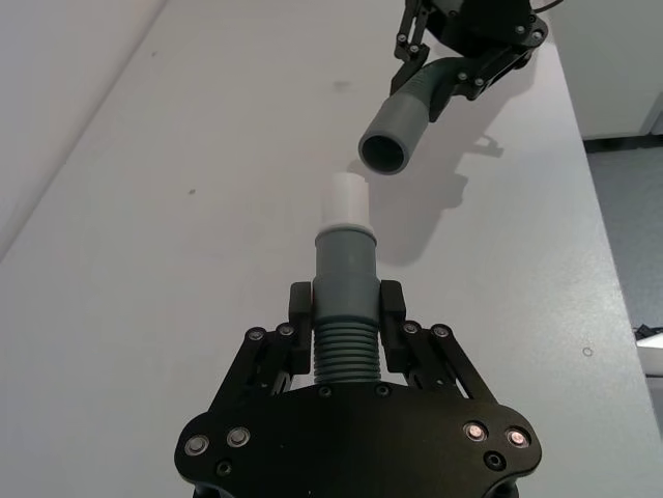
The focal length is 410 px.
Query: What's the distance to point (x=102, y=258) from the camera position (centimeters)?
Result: Around 34.2 centimeters.
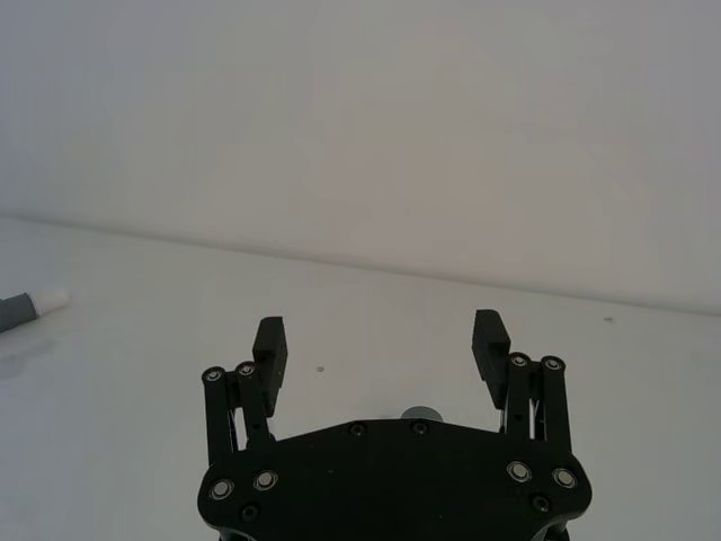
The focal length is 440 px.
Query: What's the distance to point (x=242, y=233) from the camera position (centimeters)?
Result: Around 53.4 centimeters.
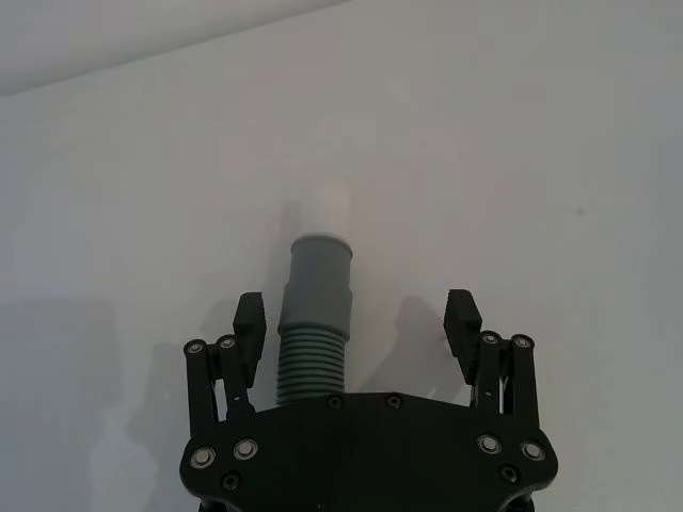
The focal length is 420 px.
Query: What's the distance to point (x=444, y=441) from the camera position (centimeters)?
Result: Around 10.0 centimeters.
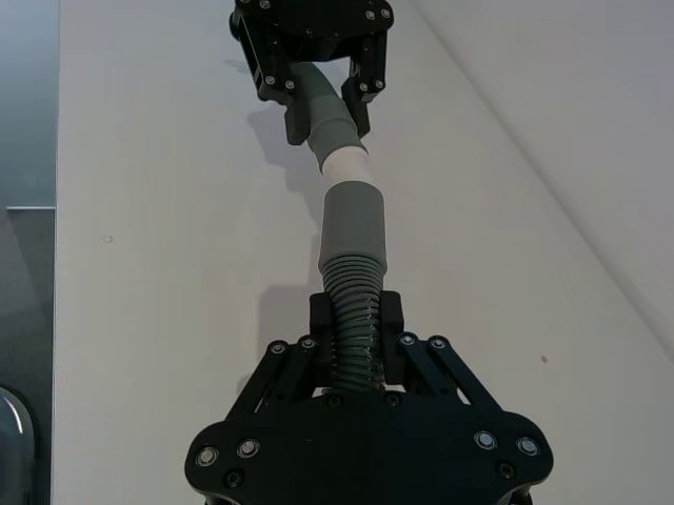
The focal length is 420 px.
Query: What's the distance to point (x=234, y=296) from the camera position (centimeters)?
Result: Around 26.9 centimeters.
